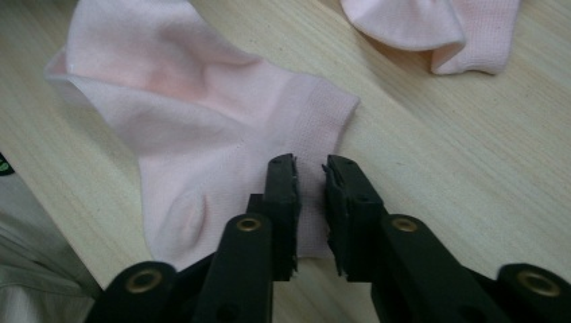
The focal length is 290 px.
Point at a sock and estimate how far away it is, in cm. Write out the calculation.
Position in the image: (209, 111)
Endpoints: (145, 231), (246, 53)
Span in pixels = sqrt((246 - 145)^2 + (231 - 53)^2) = 205 px
Physical span ≈ 8.4 cm
Depth = focal length * physical span / span in pixels = 290 * 8.4 / 205 = 11.9 cm
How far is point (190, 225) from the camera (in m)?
0.10
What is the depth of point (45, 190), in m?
0.12
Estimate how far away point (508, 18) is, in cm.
12.2
